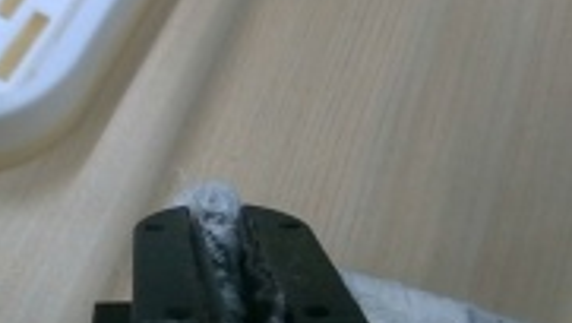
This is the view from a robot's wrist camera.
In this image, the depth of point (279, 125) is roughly 18 cm.
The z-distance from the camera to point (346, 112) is 19 cm.
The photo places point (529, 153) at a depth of 20 cm.
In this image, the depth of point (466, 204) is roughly 18 cm.
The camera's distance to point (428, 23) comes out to 21 cm.
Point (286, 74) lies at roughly 19 cm from the camera.
